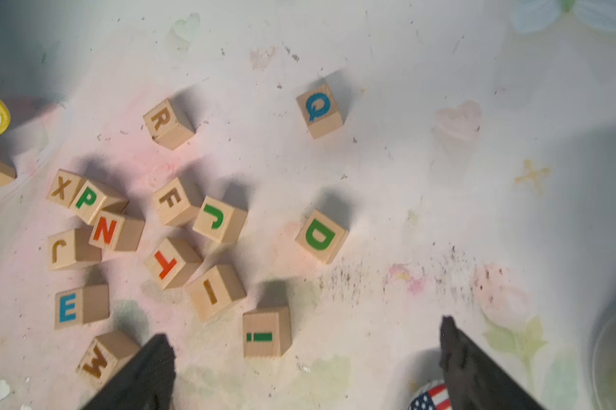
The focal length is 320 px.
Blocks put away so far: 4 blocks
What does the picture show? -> It shows small wooden blocks with colored letters spread over a light, flower-patterned surface, seen from above a gripper.
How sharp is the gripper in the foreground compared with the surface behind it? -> The dark gripper fingers look blurry, while the surface behind them is clearer.
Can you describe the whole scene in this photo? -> Wooden letter blocks are scattered on a pale surface with faded floral prints and dark specks, mostly grouped toward the left. Two dark gripper fingers reach in from the bottom edge, and an object with a stars-and-stripes pattern is partly visible between them. Parts of other objects show at the left and right edges.
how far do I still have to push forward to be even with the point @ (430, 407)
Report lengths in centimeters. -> 5.7 cm
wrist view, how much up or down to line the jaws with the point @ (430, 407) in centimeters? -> 13.7 cm down
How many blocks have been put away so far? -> 4 blocks
